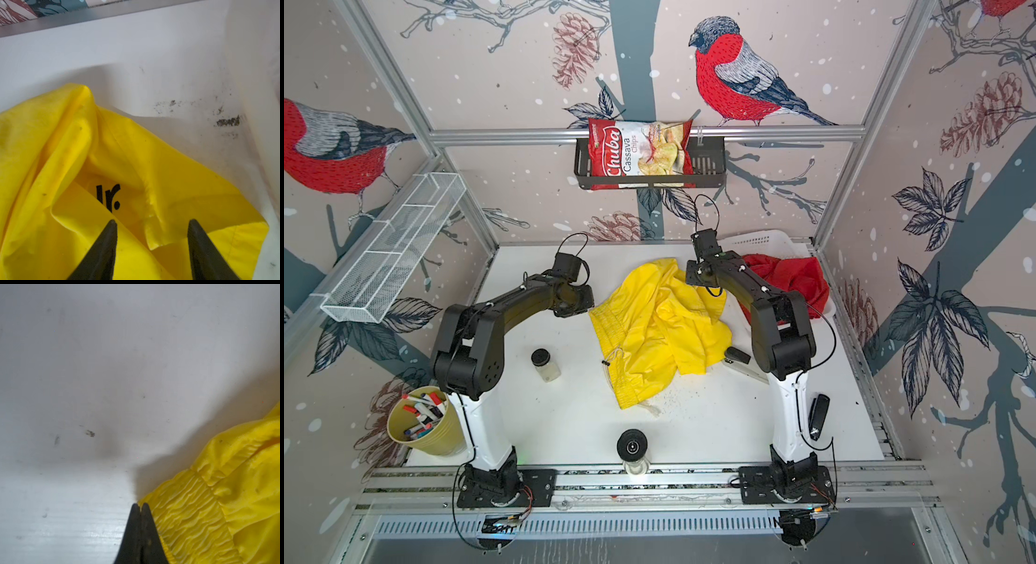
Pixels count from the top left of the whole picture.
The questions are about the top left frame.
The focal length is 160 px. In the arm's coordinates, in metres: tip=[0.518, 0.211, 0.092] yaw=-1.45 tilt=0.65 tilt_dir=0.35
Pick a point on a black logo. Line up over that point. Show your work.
Black logo: pixel (108, 197)
Going straight down, the gripper lands at: (163, 200)
Offset right in the picture ~ -0.055 m
Offset up in the picture ~ 0.005 m
Picture right, in the arm's axes = (cos(yaw), sin(yaw)) = (cos(-1.45), sin(-1.45)) = (0.121, -0.993)
Picture up, in the arm's axes = (-sin(yaw), cos(yaw)) = (0.993, 0.121)
Move = offset right * picture right + offset up * picture up = -0.055 * (0.121, -0.993) + 0.005 * (0.993, 0.121) = (-0.002, 0.055) m
Target = tip + move = (0.518, 0.211) + (-0.002, 0.055) = (0.516, 0.266) m
Distance to move = sqrt((-0.002)**2 + 0.055**2) = 0.055 m
Already lined up (within 0.02 m)? 0.055 >= 0.02, so no
